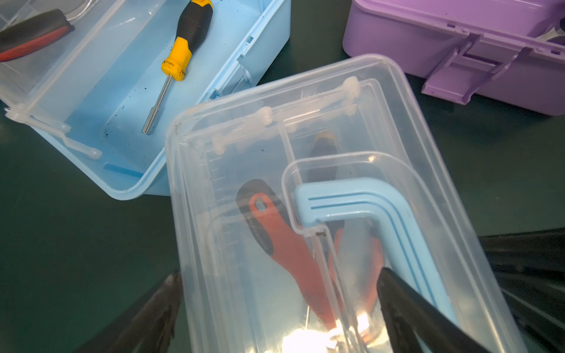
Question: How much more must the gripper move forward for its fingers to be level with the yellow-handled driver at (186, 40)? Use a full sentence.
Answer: Depth-wise, along the approach, the yellow-handled driver at (186, 40) lies in front of the fingers by 22.9cm.

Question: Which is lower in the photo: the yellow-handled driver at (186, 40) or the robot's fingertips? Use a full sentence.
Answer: In the photo, the robot's fingertips appear lower than the yellow-handled driver at (186, 40).

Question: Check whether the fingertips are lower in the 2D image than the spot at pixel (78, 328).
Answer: No.

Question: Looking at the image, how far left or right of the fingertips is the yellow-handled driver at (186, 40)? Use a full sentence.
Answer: Measured left/right from the fingertips, the yellow-handled driver at (186, 40) sits 11.8cm to the left.

